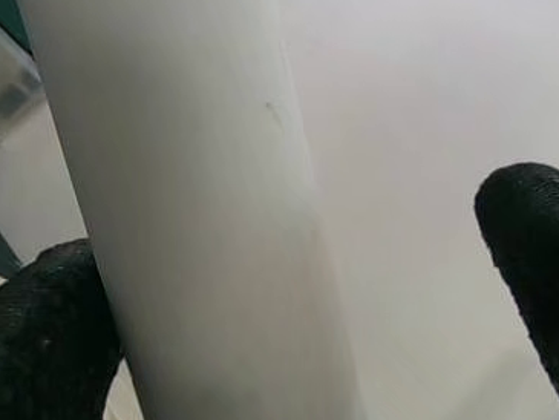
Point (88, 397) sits 8.2 cm from the camera.
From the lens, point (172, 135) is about 7.8 cm away.
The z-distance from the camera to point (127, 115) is 7.7 cm.
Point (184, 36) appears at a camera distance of 7.6 cm.
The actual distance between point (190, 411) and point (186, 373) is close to 0.5 cm.
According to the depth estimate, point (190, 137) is 7.8 cm from the camera.
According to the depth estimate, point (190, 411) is 8.3 cm from the camera.
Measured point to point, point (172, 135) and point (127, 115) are 0.6 cm apart.
